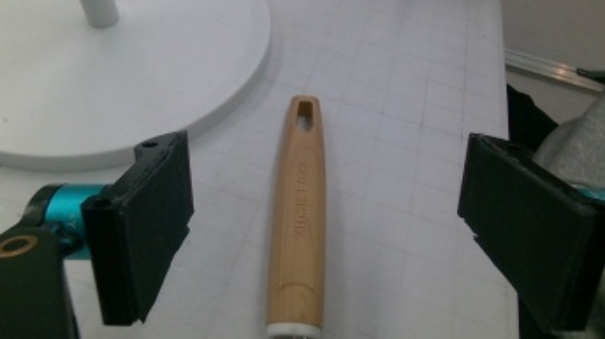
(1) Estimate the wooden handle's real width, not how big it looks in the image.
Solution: The wooden handle measures 2.1 centimetres across.
